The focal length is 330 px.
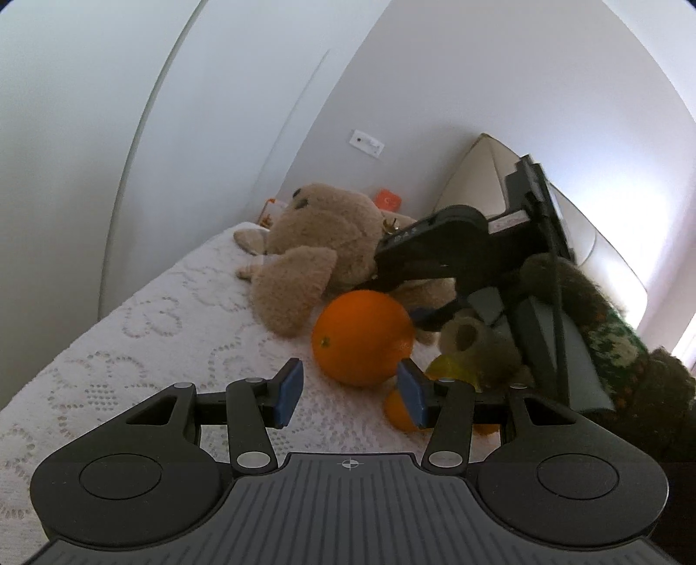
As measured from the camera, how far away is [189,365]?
0.558 feet

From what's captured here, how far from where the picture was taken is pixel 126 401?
124 mm

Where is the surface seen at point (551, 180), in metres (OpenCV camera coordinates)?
(1.155, -0.605, 1.518)

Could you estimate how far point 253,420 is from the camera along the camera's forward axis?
0.248ft

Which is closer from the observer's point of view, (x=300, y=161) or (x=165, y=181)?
(x=165, y=181)

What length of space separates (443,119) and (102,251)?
1.603m

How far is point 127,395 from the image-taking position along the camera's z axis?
0.418 ft

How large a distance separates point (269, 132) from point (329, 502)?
1129 mm

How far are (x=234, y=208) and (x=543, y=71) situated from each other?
5.856 ft

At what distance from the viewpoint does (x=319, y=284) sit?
0.260 meters

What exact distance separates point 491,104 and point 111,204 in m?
1.734

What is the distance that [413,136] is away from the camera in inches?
60.18

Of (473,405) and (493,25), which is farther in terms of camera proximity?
(493,25)

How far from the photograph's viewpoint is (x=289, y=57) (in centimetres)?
72.6

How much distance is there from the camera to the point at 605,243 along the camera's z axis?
1530 millimetres

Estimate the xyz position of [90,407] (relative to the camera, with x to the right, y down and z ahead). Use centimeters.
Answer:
(-12.0, 5.6, 10.8)

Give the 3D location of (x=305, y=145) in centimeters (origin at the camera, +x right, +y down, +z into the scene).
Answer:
(-22.6, -74.4, 159.5)

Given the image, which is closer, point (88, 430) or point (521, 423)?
point (521, 423)

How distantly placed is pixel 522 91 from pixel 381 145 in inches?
34.55

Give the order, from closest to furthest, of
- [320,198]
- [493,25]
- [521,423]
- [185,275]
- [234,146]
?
[521,423]
[185,275]
[320,198]
[234,146]
[493,25]

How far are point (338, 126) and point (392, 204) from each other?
50.0 cm

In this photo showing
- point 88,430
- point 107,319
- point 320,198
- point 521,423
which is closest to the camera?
point 521,423

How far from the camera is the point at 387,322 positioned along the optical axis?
22.1cm
